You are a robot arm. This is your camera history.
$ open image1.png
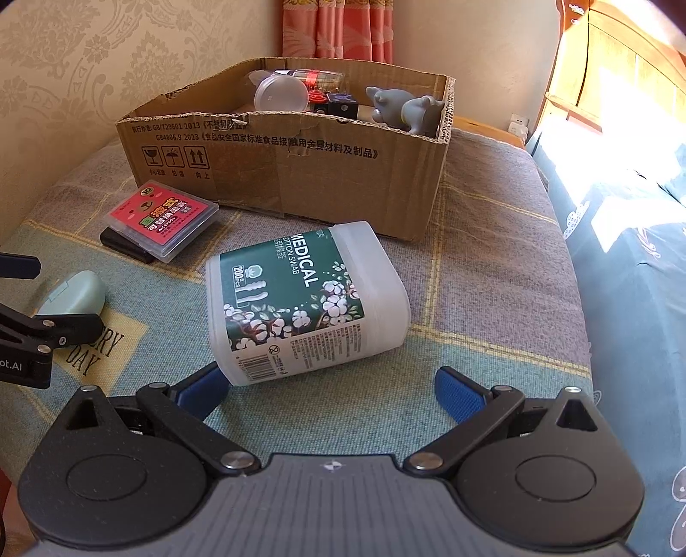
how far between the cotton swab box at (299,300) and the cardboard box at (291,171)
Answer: 0.100 meters
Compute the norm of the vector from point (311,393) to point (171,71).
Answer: 0.582 meters
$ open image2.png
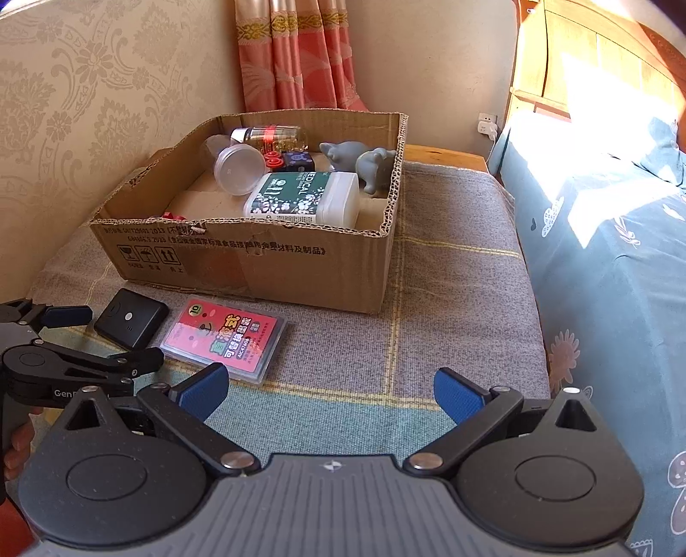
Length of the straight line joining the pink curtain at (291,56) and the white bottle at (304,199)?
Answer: 0.732 meters
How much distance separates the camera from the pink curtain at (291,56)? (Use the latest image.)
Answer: 0.684 meters
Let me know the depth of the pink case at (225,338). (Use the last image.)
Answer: 0.217 meters
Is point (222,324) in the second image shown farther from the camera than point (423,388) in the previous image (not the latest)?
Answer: yes
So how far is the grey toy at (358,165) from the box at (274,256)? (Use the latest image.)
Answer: 0.150 meters
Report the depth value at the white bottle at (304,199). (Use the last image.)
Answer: 0.235 meters
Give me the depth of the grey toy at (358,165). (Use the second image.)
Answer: 0.294 meters
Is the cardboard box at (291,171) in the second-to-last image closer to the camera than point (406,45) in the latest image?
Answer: yes
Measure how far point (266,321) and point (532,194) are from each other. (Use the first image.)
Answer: 0.294 meters
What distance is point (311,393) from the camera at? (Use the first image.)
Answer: 0.148 meters
